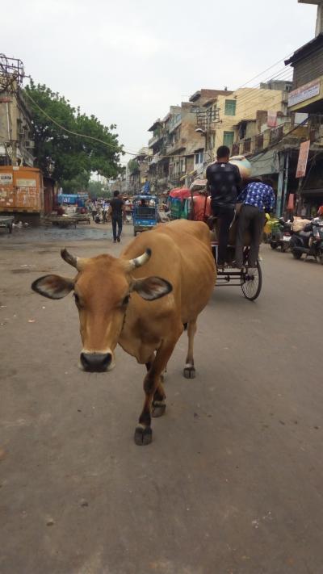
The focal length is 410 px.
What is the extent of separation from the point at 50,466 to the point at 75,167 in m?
38.7

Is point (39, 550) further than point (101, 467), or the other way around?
point (101, 467)

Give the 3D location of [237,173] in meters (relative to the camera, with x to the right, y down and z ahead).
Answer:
(1.24, -1.86, 6.75)

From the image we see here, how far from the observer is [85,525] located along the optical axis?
225 centimetres

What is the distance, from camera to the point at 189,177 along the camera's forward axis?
1800 inches

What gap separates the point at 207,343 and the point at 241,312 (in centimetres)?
183

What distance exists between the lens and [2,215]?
25.2m

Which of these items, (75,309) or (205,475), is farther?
(75,309)

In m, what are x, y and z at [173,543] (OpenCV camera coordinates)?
(0.06, 1.34, 2.15)

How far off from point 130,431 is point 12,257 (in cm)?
1079

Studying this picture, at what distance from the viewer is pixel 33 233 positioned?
22328 mm

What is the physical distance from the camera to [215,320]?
644 cm

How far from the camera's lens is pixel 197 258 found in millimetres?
4168

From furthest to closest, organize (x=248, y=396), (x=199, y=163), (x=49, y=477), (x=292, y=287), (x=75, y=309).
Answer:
(x=199, y=163), (x=292, y=287), (x=75, y=309), (x=248, y=396), (x=49, y=477)

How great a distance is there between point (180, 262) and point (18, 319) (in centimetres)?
359

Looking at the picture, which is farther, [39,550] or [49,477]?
[49,477]

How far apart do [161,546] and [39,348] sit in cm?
329

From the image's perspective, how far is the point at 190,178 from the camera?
46281mm

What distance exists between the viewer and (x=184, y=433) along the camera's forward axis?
10.5 feet

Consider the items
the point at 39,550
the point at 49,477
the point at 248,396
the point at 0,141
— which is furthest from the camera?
the point at 0,141

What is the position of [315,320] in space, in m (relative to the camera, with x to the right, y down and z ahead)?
(2.44, 0.53, 6.52)

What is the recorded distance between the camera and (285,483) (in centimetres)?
264

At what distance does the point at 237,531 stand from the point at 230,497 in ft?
0.89
